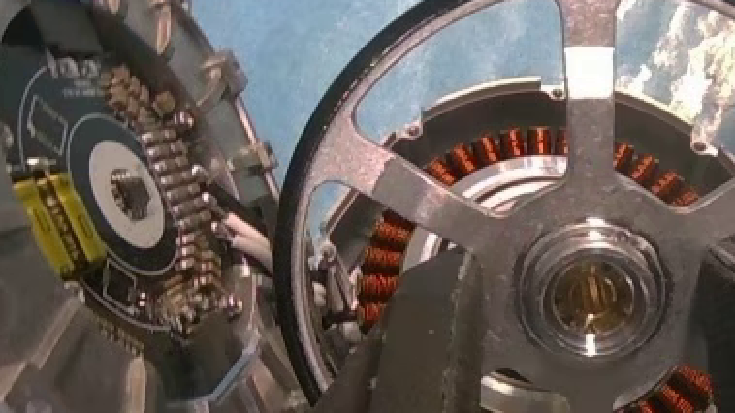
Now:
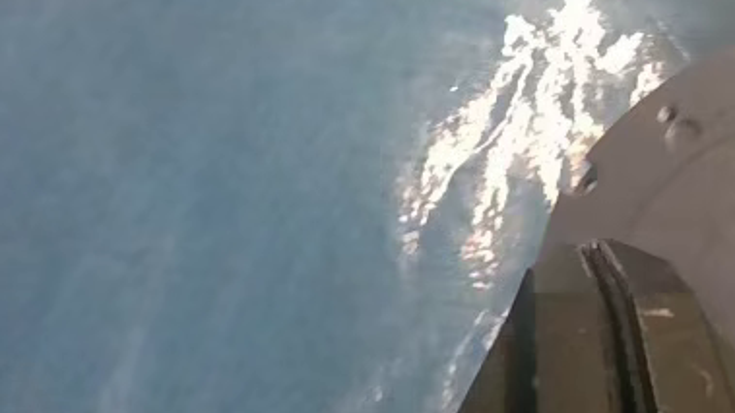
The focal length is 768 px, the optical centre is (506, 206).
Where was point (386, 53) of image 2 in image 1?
out of view
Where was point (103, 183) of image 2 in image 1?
hidden
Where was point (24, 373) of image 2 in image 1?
hidden
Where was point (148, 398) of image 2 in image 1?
hidden
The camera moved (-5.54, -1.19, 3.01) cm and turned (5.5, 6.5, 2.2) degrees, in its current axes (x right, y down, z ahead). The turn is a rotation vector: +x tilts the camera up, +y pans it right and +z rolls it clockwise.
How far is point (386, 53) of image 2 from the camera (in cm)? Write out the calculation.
Same point in image 1: out of view, so can't triangulate
Depth by eye ≈ 21.9 cm
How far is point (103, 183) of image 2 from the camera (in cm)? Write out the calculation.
Same point in image 1: hidden, so can't triangulate
Depth by eye ≈ 18.2 cm
